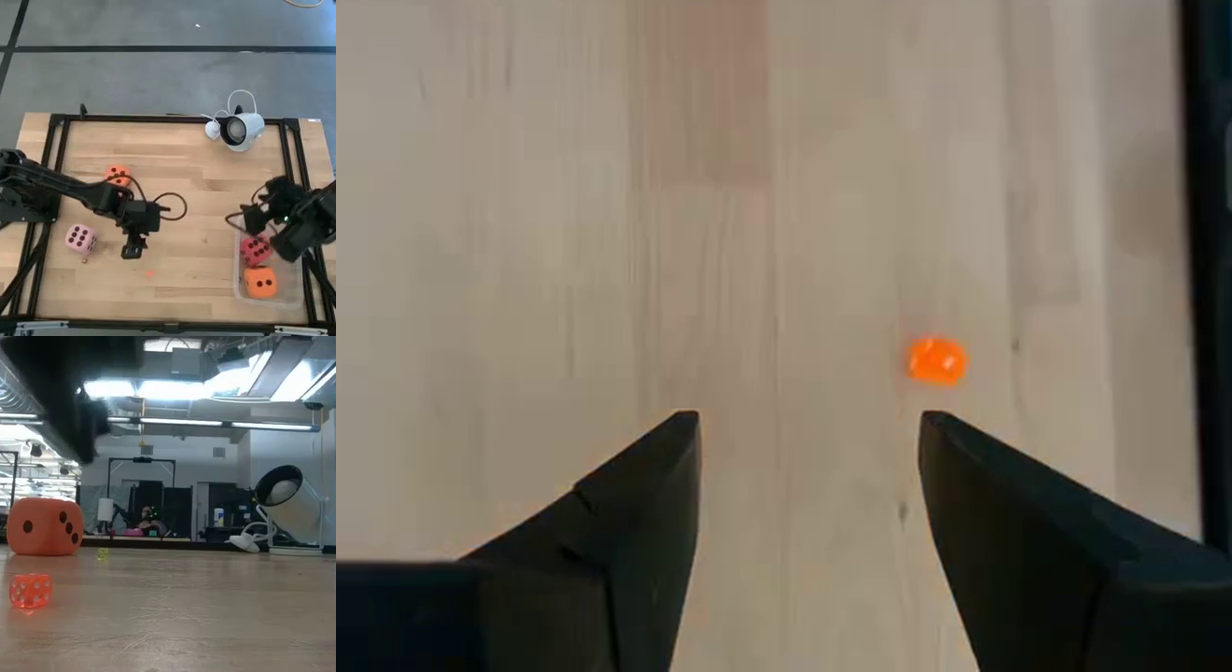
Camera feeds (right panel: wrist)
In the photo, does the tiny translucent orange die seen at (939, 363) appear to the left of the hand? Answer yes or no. no
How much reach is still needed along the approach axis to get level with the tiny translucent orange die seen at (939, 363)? about 131 millimeters
